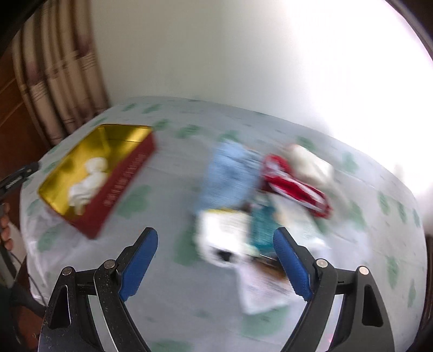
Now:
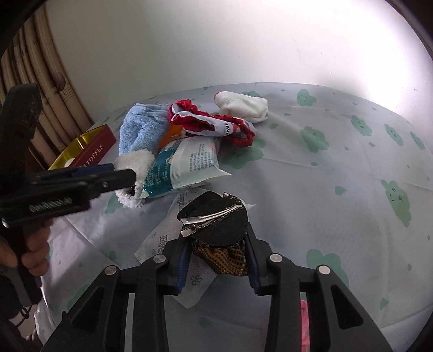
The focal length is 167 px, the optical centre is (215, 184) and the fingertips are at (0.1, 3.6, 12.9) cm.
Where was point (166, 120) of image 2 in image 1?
[260, 173]
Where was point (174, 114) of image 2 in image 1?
[275, 172]
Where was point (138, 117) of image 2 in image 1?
[238, 166]
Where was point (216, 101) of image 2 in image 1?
[292, 158]
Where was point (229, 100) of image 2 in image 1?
[306, 163]
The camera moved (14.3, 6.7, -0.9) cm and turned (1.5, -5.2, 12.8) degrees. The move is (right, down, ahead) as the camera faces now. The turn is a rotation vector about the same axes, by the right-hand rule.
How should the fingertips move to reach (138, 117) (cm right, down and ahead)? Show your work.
Same point in image 1: (238, 166)
Lens distortion: too large to triangulate
Estimated depth: about 20.0 cm
Right of the camera: about -10.6 cm
Down from the camera: about -9.1 cm
Offset = (right, down, depth) - fingertips = (-10.6, -9.1, 20.0) - (0.1, 3.6, 12.9) = (-10.7, -12.7, 7.1) cm
Between the fingers? no
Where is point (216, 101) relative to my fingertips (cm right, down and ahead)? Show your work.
Same point in image 1: (292, 158)
Lens distortion: too large to triangulate
Estimated depth: about 26.5 cm
Right of the camera: about 0.1 cm
Down from the camera: about -14.4 cm
Offset = (right, down, depth) - fingertips = (0.1, -14.4, 26.5) - (0.1, 3.6, 12.9) = (0.0, -18.0, 13.6) cm
Between the fingers? no
